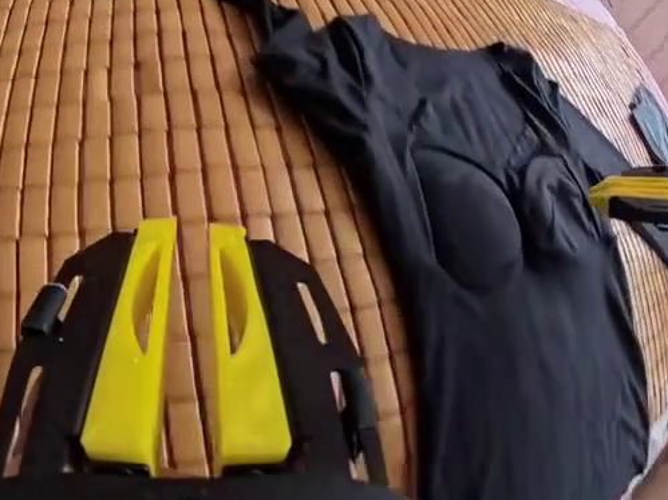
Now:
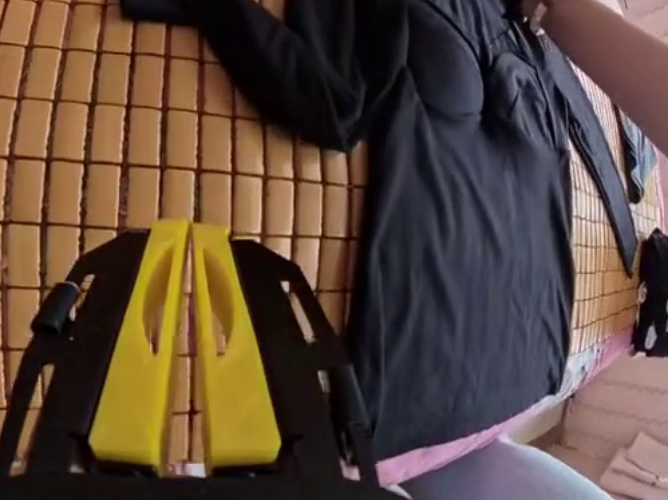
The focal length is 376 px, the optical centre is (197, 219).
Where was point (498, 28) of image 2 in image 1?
[515, 131]
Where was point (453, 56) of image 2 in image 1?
[483, 209]
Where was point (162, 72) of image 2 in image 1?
[190, 354]
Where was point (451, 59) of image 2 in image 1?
[482, 213]
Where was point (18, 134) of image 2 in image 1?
hidden
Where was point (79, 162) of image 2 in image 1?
hidden
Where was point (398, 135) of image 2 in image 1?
[443, 335]
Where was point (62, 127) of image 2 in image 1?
hidden
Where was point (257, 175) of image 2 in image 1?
hidden
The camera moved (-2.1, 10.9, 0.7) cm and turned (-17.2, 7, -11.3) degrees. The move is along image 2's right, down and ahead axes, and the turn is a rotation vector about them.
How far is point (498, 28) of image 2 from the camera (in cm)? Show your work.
Same point in image 1: (515, 131)
Lens distortion: too large to triangulate
Depth ≈ 34.8 cm
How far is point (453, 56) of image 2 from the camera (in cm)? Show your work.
Same point in image 1: (483, 209)
Lens distortion: too large to triangulate
Depth ≈ 29.1 cm
